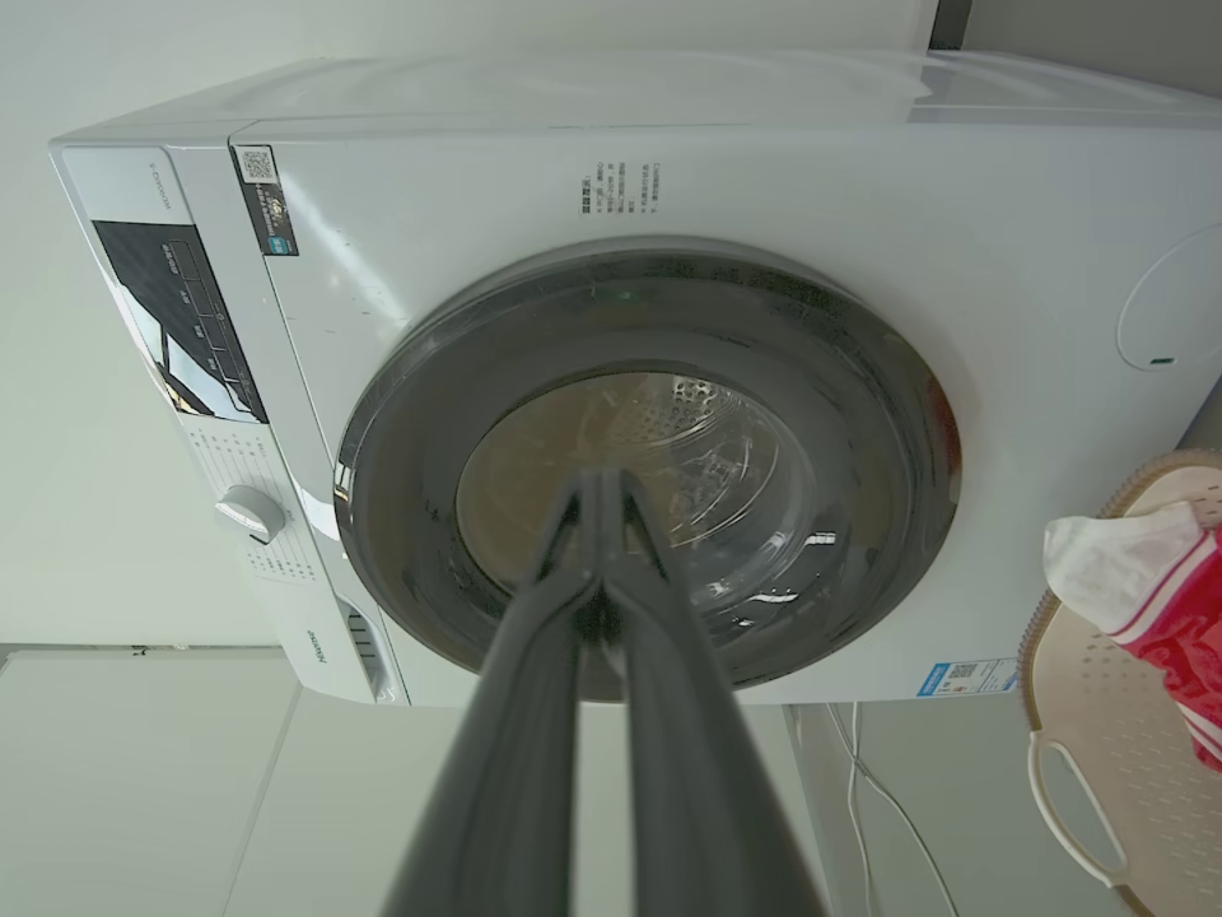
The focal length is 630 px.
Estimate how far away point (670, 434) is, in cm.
56.4
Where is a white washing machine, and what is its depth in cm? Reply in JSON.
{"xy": [854, 288], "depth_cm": 41.6}
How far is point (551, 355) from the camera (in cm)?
41.0
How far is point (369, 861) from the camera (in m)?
1.113
